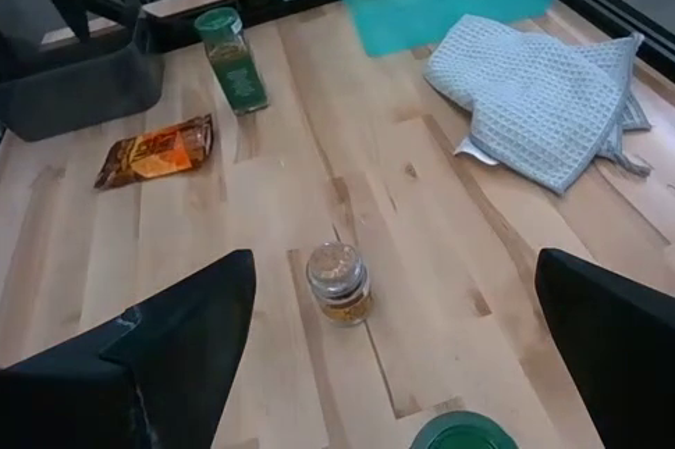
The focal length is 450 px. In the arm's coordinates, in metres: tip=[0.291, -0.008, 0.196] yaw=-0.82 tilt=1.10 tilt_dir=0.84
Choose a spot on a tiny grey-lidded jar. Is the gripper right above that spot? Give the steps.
Tiny grey-lidded jar: at (336, 267)
Where the gripper would land: (437, 409)
Error right in the picture ~ -0.057 m
Error up in the picture ~ 0.104 m
Picture right, in the arm's axes = (cos(yaw), sin(yaw)) = (cos(-0.82), sin(-0.82)) = (0.682, -0.731)
Picture up, in the arm's axes = (-sin(yaw), cos(yaw)) = (0.731, 0.682)
Move = error right * picture right + error up * picture up = -0.057 * (0.682, -0.731) + 0.104 * (0.731, 0.682) = (0.037, 0.113) m
Goal = tip + move = (0.291, -0.008) + (0.037, 0.113) = (0.328, 0.105) m
Distance to move = sqrt(0.037**2 + 0.113**2) = 0.119 m
Lined up (within 0.02 m)? 0.119 >= 0.02, so no
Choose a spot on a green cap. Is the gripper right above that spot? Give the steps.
Green cap: at (459, 428)
Where the gripper would land: (437, 409)
Error right in the picture ~ 0.009 m
Error up in the picture ~ -0.008 m
Picture right, in the arm's axes = (cos(yaw), sin(yaw)) = (cos(-0.82), sin(-0.82)) = (0.682, -0.731)
Picture up, in the arm's axes = (-sin(yaw), cos(yaw)) = (0.731, 0.682)
Move = error right * picture right + error up * picture up = 0.009 * (0.682, -0.731) + (-0.008) * (0.731, 0.682) = (0.000, -0.012) m
Goal = tip + move = (0.291, -0.008) + (0.000, -0.012) = (0.291, -0.020) m
Distance to move = sqrt(0.000**2 + (-0.012)**2) = 0.012 m
Lined up (within 0.02 m)? 0.012 < 0.02, so yes
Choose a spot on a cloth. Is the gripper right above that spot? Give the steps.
Cloth: at (540, 88)
Where the gripper would land: (437, 409)
Error right in the picture ~ 0.126 m
Error up in the picture ~ 0.305 m
Picture right, in the arm's axes = (cos(yaw), sin(yaw)) = (cos(-0.82), sin(-0.82)) = (0.682, -0.731)
Picture up, in the arm's axes = (-sin(yaw), cos(yaw)) = (0.731, 0.682)
Move = error right * picture right + error up * picture up = 0.126 * (0.682, -0.731) + 0.305 * (0.731, 0.682) = (0.309, 0.116) m
Goal = tip + move = (0.291, -0.008) + (0.309, 0.116) = (0.600, 0.108) m
Distance to move = sqrt(0.309**2 + 0.116**2) = 0.330 m
Lined up (within 0.02 m)? 0.330 >= 0.02, so no
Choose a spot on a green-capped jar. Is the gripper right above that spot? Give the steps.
Green-capped jar: at (219, 24)
Where the gripper would land: (437, 409)
Error right in the picture ~ -0.174 m
Error up in the picture ~ 0.365 m
Picture right, in the arm's axes = (cos(yaw), sin(yaw)) = (cos(-0.82), sin(-0.82)) = (0.682, -0.731)
Picture up, in the arm's axes = (-sin(yaw), cos(yaw)) = (0.731, 0.682)
Move = error right * picture right + error up * picture up = -0.174 * (0.682, -0.731) + 0.365 * (0.731, 0.682) = (0.148, 0.376) m
Goal = tip + move = (0.291, -0.008) + (0.148, 0.376) = (0.439, 0.368) m
Distance to move = sqrt(0.148**2 + 0.376**2) = 0.404 m
Lined up (within 0.02 m)? 0.404 >= 0.02, so no
